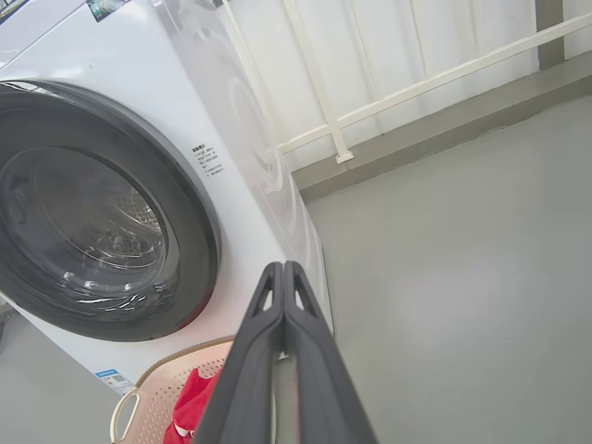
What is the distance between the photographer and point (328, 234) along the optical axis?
1.073 metres

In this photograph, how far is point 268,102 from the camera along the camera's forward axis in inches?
51.40

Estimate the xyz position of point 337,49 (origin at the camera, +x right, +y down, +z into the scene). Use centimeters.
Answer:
(15.8, -67.9, 126.1)

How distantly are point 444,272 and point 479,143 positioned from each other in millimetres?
694

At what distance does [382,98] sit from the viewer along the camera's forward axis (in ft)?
4.192

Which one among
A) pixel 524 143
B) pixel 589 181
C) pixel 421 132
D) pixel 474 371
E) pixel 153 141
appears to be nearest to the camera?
pixel 153 141

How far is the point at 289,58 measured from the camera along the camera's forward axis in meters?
1.261

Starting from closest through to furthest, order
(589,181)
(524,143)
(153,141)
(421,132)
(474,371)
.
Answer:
(153,141)
(474,371)
(589,181)
(524,143)
(421,132)

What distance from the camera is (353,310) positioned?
726 mm

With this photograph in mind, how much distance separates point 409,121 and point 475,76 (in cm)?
29.7

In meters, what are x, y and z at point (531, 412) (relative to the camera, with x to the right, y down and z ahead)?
(0.332, 0.268, 0.418)

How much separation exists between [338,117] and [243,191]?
1.006 metres

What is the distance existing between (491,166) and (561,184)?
22.9cm

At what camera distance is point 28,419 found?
85.6 centimetres

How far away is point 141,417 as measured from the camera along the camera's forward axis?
562 millimetres

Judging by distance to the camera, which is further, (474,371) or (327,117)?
(327,117)

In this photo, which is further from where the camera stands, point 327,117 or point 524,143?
point 327,117

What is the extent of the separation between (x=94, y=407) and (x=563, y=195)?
1.365 meters

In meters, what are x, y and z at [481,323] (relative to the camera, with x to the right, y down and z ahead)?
(0.341, 0.188, 0.567)

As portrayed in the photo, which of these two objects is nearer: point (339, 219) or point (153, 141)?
point (153, 141)

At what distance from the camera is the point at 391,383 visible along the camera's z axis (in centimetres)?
53.6

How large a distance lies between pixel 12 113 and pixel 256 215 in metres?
0.355

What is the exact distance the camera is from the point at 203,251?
470 millimetres
